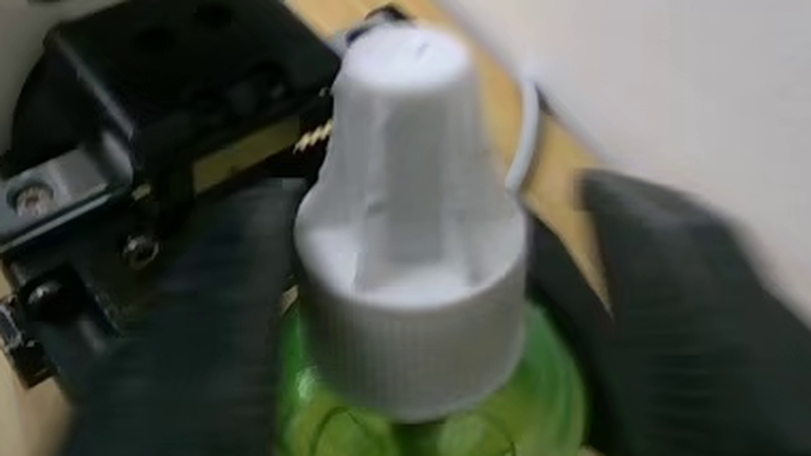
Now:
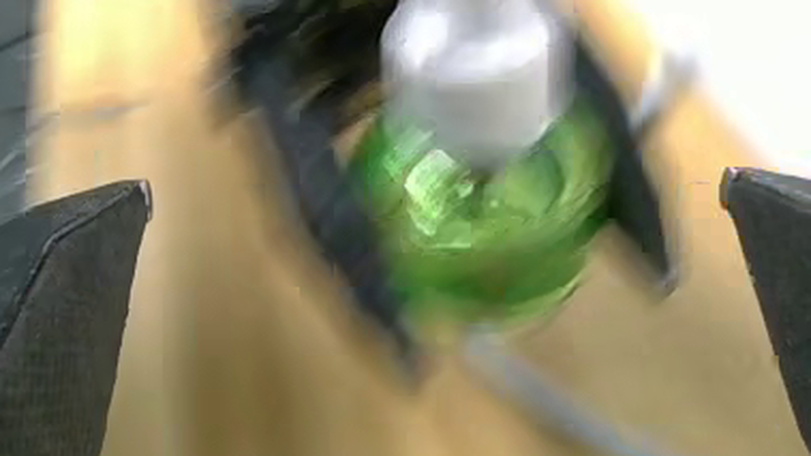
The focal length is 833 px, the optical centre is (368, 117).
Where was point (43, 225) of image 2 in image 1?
on the gripper
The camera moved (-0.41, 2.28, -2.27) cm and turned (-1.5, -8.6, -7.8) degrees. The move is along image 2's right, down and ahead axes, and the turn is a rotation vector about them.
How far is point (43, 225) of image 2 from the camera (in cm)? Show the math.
Match in image 1: it moves with the camera, so can't triangulate
Depth by eye: about 8.0 cm
